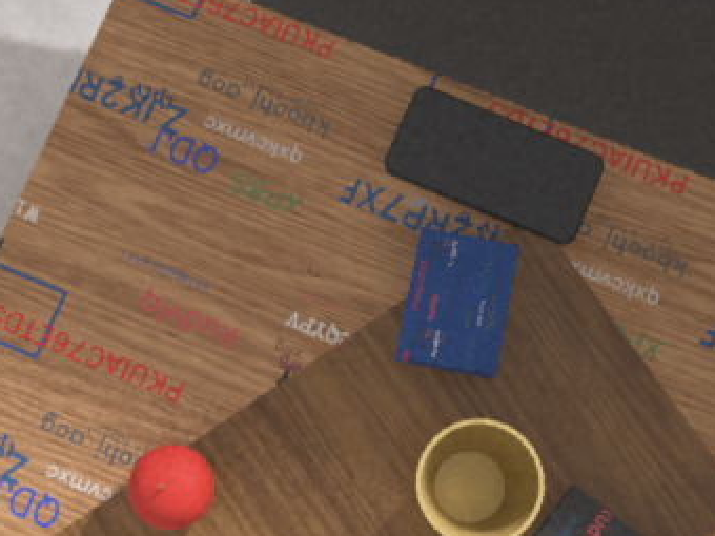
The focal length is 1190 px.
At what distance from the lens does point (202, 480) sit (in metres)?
0.823

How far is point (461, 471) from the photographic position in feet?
2.817

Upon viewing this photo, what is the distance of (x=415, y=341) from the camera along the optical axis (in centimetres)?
85.5

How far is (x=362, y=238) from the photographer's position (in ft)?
2.963

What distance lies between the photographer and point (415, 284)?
864 millimetres

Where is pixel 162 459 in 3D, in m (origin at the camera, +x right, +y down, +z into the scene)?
(-0.134, 0.133, 0.821)

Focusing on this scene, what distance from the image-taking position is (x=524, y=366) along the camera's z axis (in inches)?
34.53

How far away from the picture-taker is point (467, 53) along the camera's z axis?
1.255 metres

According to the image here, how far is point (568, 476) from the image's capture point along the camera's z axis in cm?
86.0
